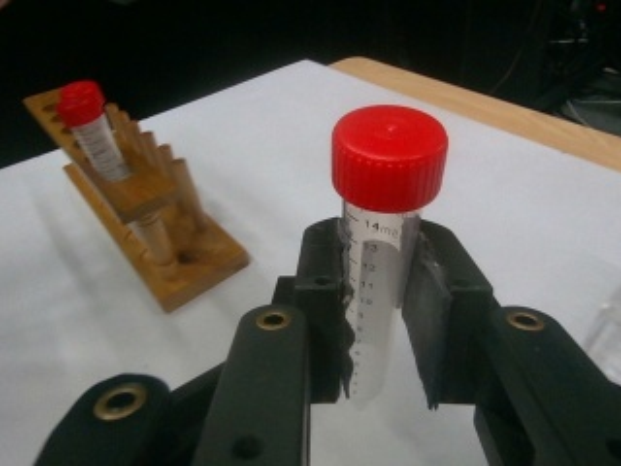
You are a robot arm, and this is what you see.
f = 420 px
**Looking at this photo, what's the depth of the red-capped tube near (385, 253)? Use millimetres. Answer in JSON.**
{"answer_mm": 72}

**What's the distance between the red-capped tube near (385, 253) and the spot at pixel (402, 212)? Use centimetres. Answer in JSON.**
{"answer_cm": 0.9}

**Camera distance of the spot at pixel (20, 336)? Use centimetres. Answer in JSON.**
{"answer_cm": 28.9}

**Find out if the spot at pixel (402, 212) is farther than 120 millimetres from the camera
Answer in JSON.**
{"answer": false}

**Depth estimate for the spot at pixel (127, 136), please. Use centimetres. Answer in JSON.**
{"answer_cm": 35.1}

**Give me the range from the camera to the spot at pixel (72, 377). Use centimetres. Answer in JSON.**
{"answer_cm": 25.8}

